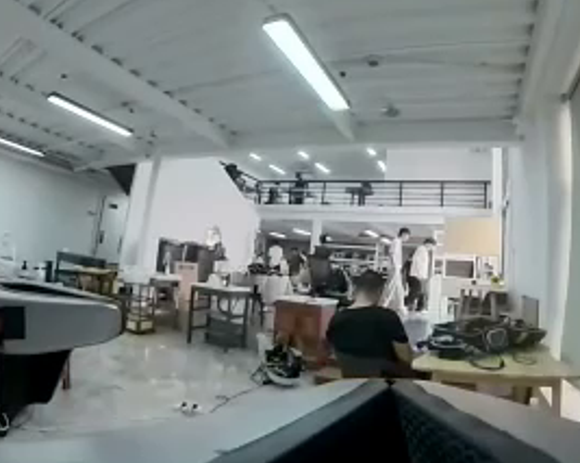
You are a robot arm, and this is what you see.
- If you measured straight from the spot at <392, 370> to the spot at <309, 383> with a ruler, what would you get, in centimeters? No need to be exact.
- I'd say 142 cm.
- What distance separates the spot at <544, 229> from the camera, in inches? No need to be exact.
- Around 73 in.
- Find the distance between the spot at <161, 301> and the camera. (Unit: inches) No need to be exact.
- About 195 in.
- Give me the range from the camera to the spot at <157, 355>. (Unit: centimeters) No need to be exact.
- The depth is 358 cm.
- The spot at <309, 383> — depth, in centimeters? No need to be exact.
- Looks like 298 cm.
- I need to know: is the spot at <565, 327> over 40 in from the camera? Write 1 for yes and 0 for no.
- 1
